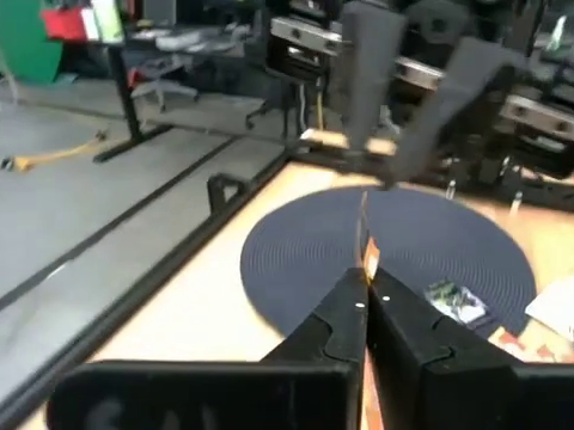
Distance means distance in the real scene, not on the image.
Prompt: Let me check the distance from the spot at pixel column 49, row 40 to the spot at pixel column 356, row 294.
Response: 303.4 centimetres

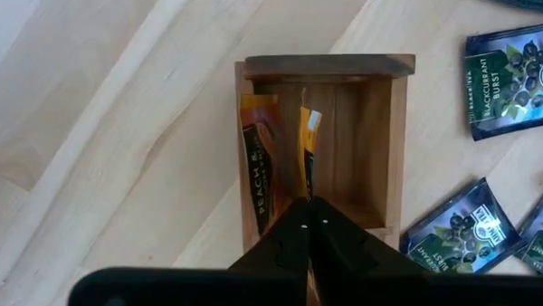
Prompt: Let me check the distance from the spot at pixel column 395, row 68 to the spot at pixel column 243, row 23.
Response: 9.1 centimetres

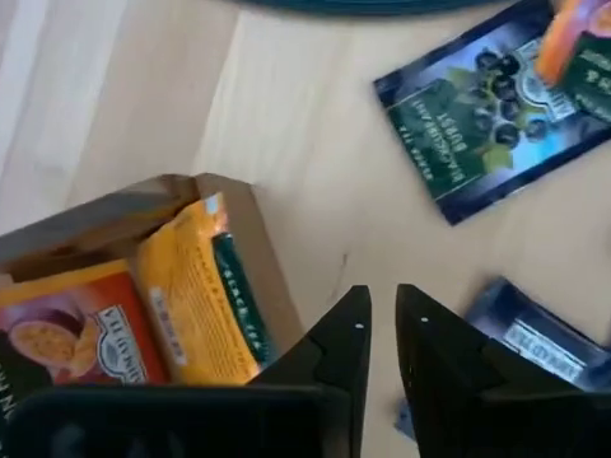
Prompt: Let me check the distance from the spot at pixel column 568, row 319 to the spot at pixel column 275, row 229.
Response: 12.6 centimetres

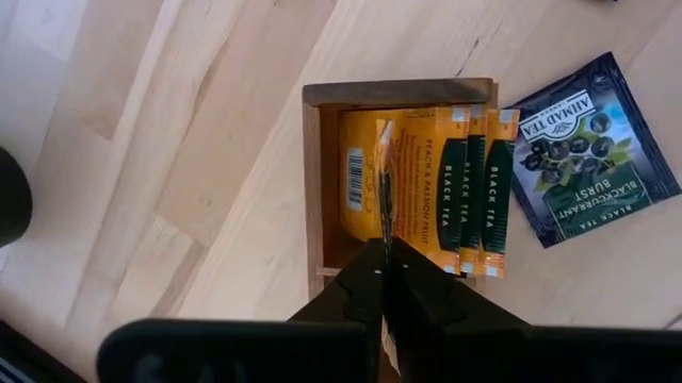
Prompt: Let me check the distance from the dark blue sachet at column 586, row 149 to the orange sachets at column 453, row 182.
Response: 9.1 centimetres

